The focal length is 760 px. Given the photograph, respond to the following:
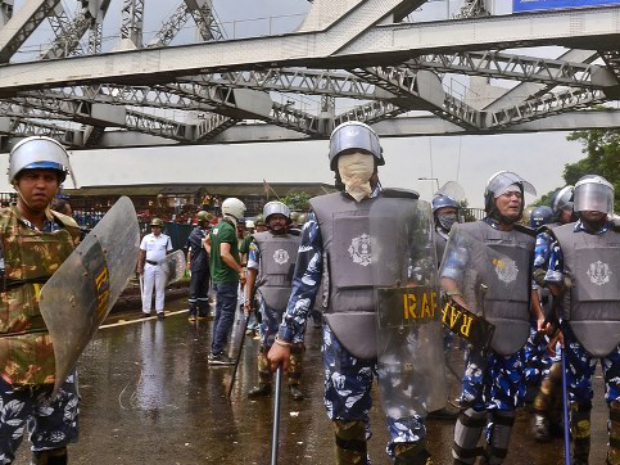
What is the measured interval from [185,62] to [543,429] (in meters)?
17.4

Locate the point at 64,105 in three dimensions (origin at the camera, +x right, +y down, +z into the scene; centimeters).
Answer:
(-955, -495, 2976)

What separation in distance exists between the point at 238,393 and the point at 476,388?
141 inches

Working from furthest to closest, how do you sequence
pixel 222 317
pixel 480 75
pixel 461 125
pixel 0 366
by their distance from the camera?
pixel 461 125
pixel 480 75
pixel 222 317
pixel 0 366

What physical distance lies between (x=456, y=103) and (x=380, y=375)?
25035mm

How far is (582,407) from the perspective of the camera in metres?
4.80

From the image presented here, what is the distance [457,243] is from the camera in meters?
4.70

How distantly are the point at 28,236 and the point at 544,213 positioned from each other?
568 centimetres

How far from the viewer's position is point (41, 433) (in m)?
3.64

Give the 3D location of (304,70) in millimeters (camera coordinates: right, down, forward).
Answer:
(-161, -5324, 24629)

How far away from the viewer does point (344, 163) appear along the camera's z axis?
3.90 meters

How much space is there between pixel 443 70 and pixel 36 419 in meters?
19.1

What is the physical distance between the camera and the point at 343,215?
150 inches

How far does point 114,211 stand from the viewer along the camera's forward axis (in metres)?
3.71

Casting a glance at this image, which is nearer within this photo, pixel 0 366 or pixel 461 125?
pixel 0 366

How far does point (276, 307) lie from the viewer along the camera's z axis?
293 inches

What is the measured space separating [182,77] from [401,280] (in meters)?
20.1

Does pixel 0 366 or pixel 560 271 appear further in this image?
pixel 560 271

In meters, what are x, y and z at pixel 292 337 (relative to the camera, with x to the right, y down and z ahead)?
(-0.09, 0.54, 3.91)

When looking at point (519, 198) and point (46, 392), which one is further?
point (519, 198)

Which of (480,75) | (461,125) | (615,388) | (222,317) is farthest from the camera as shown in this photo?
(461,125)

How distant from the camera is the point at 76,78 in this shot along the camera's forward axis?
22661 mm

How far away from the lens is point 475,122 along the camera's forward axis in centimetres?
2917
